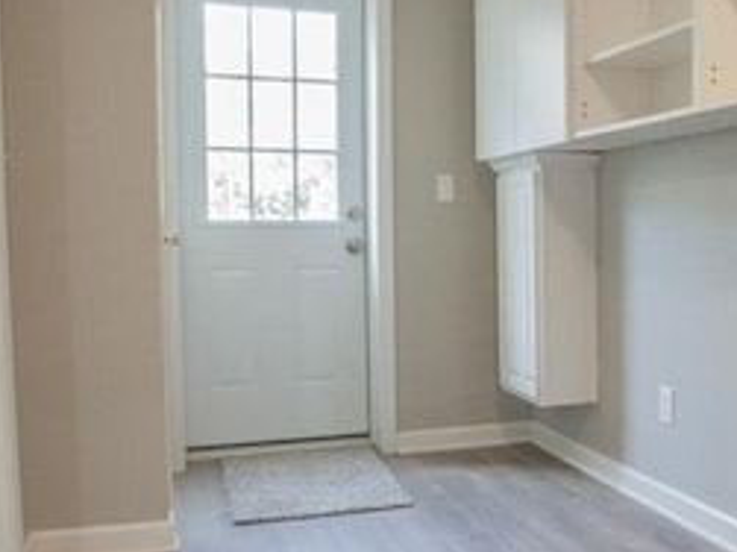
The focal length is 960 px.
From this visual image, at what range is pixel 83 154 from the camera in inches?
117

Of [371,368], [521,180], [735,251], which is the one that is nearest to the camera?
[735,251]

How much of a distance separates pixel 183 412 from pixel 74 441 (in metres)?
1.25

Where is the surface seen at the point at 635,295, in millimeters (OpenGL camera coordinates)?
(935, -65, -3255)

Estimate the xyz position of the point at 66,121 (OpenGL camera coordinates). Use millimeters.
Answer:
(-818, 430, -2967)

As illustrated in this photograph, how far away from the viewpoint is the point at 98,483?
304cm

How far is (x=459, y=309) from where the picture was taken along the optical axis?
14.0 feet

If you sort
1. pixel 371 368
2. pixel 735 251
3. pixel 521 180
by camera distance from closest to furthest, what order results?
pixel 735 251 → pixel 521 180 → pixel 371 368

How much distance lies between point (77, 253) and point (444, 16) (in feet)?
6.49

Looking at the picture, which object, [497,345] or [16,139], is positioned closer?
[16,139]

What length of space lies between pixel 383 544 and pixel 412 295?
57.1 inches

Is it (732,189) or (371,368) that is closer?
(732,189)

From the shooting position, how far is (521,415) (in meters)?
4.29

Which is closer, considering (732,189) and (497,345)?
(732,189)

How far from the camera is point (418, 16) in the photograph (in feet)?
13.7

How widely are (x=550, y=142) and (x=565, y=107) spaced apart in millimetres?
203

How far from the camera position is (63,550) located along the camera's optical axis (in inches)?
118

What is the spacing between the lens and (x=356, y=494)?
3549mm

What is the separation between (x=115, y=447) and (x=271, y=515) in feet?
1.97

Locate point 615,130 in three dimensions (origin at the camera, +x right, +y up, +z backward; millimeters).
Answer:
(746, 439, -2832)

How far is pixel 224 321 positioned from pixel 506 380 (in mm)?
1236

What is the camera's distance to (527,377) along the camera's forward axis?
370 centimetres

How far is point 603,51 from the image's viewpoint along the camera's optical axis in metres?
2.99
